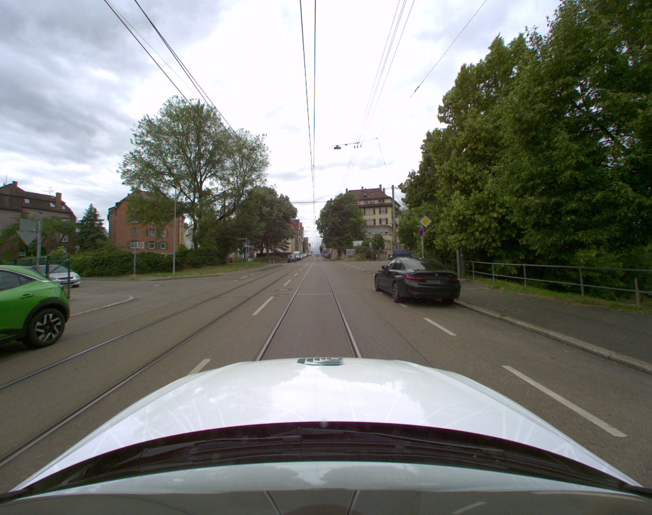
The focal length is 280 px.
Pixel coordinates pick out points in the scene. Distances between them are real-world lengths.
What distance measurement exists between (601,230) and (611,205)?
54cm

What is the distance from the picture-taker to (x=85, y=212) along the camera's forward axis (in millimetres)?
50366

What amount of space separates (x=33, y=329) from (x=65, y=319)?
2.14ft

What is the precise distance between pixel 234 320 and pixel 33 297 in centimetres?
356

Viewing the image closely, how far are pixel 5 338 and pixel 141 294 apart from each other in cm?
807

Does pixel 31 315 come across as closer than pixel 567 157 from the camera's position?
Yes

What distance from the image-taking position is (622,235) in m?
6.23

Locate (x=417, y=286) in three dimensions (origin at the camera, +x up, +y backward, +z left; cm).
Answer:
(-82, -819, -261)

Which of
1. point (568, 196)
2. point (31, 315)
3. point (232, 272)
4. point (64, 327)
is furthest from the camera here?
point (232, 272)

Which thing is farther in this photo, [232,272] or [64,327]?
[232,272]

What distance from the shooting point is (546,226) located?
24.7ft

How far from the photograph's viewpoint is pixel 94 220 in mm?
51569

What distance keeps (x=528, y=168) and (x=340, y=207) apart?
68723 mm

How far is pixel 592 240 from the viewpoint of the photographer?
6.77m

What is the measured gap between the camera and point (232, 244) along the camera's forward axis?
3368 centimetres

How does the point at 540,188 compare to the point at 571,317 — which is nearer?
the point at 571,317

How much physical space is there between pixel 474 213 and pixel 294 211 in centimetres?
4807

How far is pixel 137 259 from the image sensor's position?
27.2 metres

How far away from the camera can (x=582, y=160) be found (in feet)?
21.6

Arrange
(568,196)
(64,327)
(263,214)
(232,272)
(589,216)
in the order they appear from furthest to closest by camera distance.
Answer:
1. (263,214)
2. (232,272)
3. (589,216)
4. (568,196)
5. (64,327)

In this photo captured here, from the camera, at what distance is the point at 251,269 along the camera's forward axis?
88.0 ft

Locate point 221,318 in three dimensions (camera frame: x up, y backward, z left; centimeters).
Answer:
(-148, -686, 259)

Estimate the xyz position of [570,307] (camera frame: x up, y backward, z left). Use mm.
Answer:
(-1183, -6988, -5838)
